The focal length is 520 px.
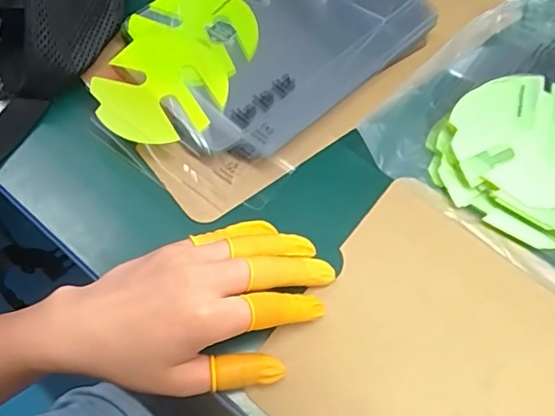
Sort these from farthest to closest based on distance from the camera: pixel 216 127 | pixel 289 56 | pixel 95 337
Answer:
pixel 289 56 → pixel 216 127 → pixel 95 337

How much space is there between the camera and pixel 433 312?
34.7 centimetres

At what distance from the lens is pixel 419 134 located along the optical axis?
1.316ft

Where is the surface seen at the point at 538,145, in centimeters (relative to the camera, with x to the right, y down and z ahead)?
(17.5, -4.3, 39.1)

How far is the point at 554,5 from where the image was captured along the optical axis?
1.500 ft

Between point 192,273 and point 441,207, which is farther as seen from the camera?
point 441,207

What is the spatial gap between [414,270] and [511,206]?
7.6 cm

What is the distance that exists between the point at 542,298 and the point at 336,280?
0.13 metres

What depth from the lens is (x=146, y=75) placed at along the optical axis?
0.37 m

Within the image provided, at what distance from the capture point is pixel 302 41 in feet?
1.31

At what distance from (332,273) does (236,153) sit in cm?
10.0

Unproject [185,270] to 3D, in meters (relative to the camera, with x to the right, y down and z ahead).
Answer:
(-0.053, 0.035, 0.290)

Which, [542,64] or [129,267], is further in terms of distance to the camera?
[542,64]

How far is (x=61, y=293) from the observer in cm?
30.7

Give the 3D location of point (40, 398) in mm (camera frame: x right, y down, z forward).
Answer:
(-233, 187, 488)

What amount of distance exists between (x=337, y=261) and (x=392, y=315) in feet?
0.15

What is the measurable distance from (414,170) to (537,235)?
8.5cm

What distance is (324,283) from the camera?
335mm

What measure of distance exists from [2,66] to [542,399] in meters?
0.45

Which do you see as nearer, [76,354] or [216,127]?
[76,354]

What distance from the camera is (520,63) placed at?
1.381 feet

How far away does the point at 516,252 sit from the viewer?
0.37 meters

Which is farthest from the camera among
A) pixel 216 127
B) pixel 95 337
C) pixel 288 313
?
pixel 216 127
